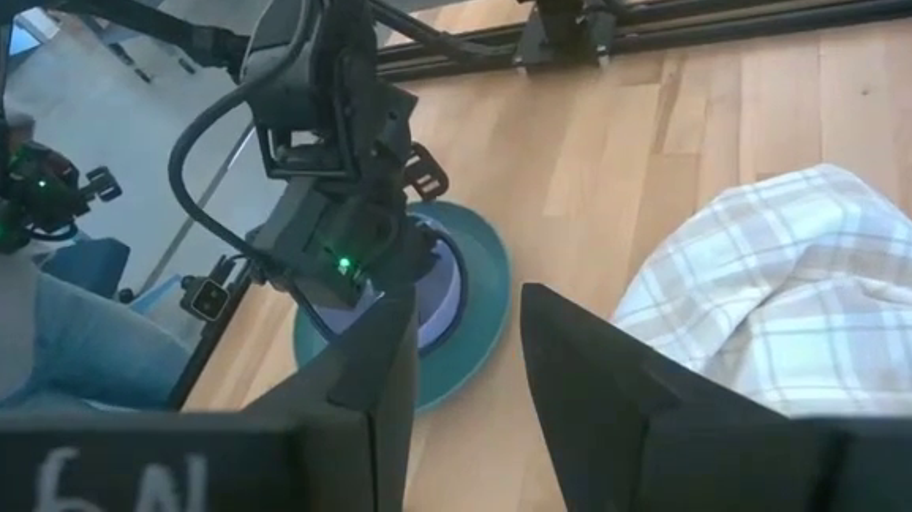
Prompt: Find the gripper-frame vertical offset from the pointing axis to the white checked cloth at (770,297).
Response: Down 121 millimeters.

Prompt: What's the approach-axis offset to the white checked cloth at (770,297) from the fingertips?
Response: Approximately 231 millimeters.

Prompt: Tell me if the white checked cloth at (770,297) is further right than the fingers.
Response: Yep

